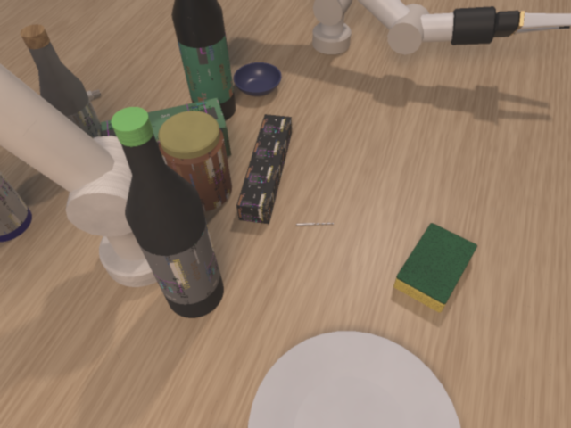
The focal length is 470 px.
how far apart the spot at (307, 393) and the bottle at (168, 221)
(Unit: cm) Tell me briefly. Approximately 26 centimetres.
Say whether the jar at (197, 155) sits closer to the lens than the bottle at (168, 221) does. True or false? False
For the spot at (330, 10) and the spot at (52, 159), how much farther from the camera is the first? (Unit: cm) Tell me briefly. Something like 41 centimetres.
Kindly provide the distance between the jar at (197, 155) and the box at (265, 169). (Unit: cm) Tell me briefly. About 13 centimetres apart.
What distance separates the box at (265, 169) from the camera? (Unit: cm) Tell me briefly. Looks like 71 centimetres.
